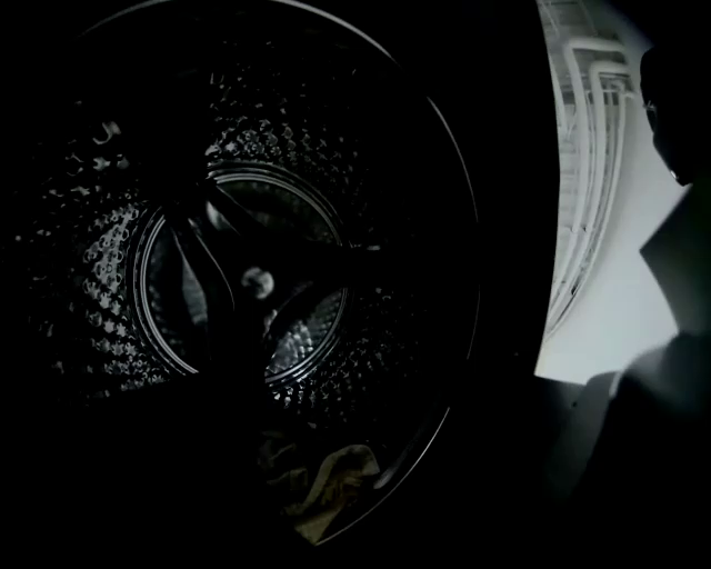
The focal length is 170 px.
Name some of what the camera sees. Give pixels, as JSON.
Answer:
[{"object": "perforated drum", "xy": [101, 301]}, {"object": "clothes", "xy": [320, 479]}]

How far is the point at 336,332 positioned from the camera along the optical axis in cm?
47.8

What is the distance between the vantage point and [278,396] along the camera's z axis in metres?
0.353

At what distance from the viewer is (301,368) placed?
1.392 feet
